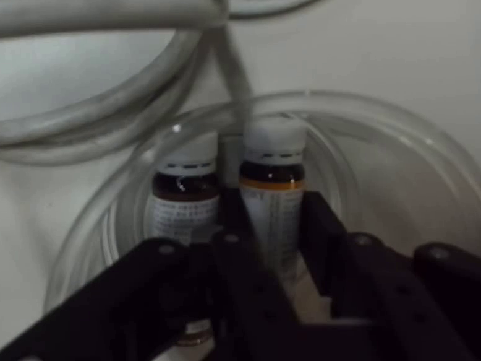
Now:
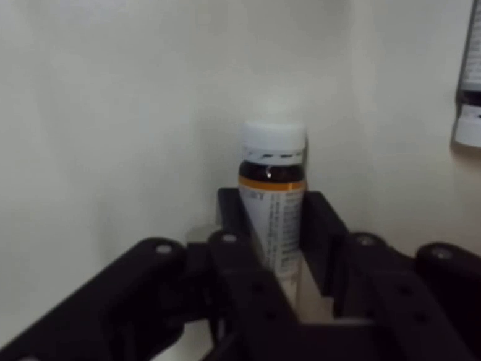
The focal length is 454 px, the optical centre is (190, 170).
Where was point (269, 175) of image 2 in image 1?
moved
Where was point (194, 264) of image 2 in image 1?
on the gripper
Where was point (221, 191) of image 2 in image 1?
on the gripper
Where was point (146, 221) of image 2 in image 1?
out of view
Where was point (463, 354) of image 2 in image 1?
on the gripper
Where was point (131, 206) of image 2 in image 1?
out of view
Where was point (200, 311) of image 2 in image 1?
on the gripper
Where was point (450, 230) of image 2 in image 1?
out of view
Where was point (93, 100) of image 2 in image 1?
out of view
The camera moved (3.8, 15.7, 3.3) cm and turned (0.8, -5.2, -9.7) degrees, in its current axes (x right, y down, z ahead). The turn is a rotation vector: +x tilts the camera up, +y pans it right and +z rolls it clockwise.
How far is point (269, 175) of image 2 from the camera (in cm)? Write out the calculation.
Match in image 1: it moved, so can't triangulate
Estimated depth ≈ 16.3 cm
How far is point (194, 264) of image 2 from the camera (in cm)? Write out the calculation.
Match in image 1: it moves with the camera, so can't triangulate
Estimated depth ≈ 12.3 cm
